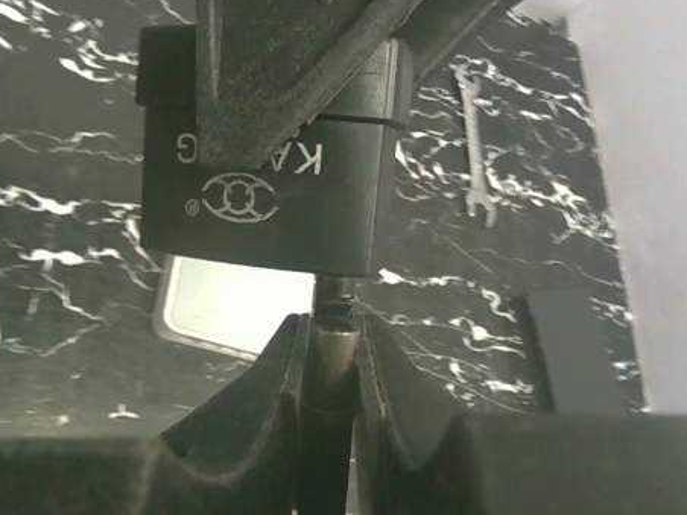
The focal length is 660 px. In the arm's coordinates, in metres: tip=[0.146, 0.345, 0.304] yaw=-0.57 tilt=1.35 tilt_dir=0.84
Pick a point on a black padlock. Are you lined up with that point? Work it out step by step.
Black padlock: at (289, 216)
Going straight down, the gripper lands at: (306, 320)
Offset right in the picture: about -0.018 m
Offset up in the picture: about 0.013 m
Picture right, in the arm's axes = (cos(yaw), sin(yaw)) = (cos(-0.57), sin(-0.57)) = (0.842, -0.540)
Picture up, in the arm's axes = (-sin(yaw), cos(yaw)) = (0.540, 0.842)
Move = offset right * picture right + offset up * picture up = -0.018 * (0.842, -0.540) + 0.013 * (0.540, 0.842) = (-0.008, 0.021) m
Goal = tip + move = (0.146, 0.345) + (-0.008, 0.021) = (0.138, 0.366) m
Length of the move = sqrt((-0.008)^2 + 0.021^2) = 0.022 m
Lined up (within 0.02 m)? 0.022 >= 0.02, so no
